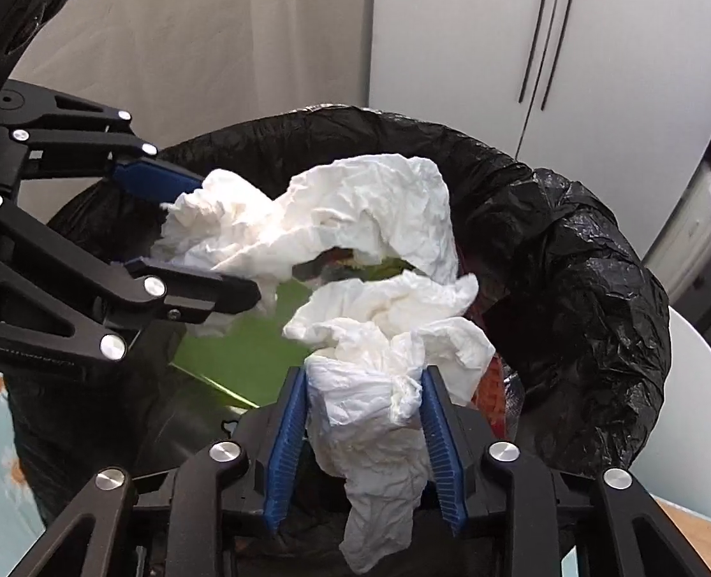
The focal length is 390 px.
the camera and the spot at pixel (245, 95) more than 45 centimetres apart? yep
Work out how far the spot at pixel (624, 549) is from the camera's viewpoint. about 4.4 centimetres
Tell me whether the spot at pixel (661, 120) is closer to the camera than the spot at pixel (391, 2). yep
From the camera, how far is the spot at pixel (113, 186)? about 15.7 centimetres
